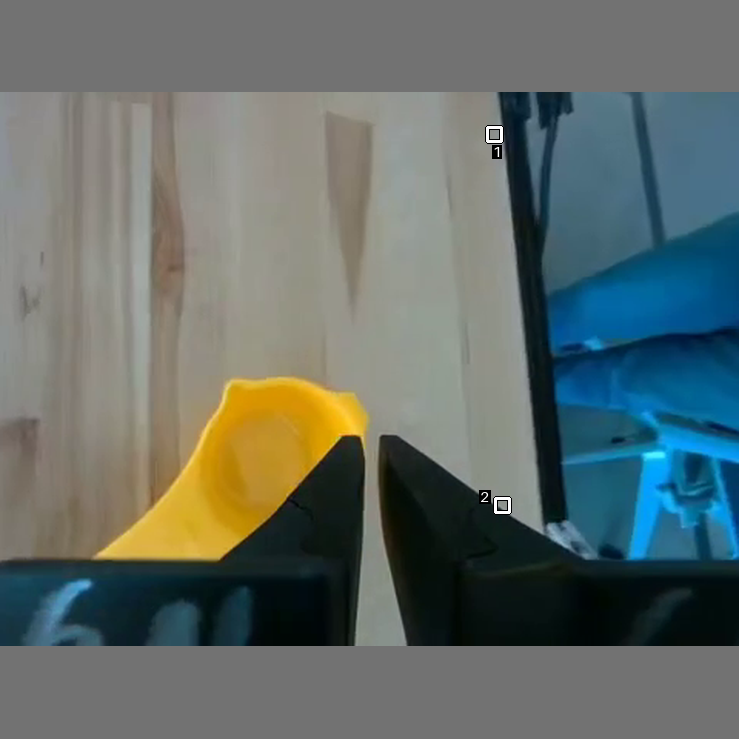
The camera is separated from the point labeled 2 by 30.3 cm.
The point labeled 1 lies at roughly 34.6 cm from the camera.
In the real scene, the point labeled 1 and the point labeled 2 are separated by 24.5 cm, point to point.
